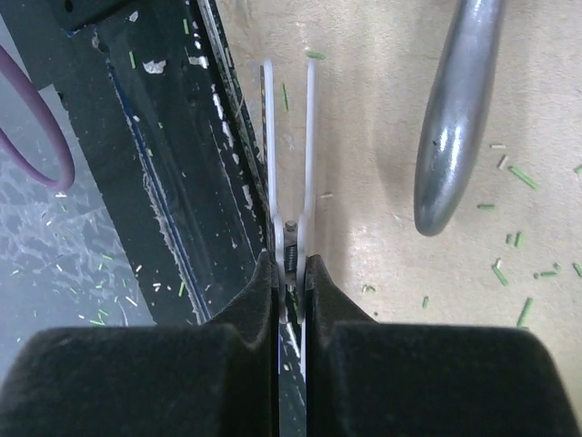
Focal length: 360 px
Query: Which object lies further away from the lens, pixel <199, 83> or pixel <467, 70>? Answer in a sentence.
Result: It would be pixel <199, 83>.
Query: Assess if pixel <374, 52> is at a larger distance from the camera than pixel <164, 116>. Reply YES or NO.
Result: NO.
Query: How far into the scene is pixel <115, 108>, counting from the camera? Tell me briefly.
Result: 0.210 metres, roughly.
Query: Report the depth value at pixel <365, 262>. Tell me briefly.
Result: Maybe 0.192 metres.
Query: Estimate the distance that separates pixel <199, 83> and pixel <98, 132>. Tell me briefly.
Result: Roughly 0.081 metres.
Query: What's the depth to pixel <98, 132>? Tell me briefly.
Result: Approximately 0.220 metres.
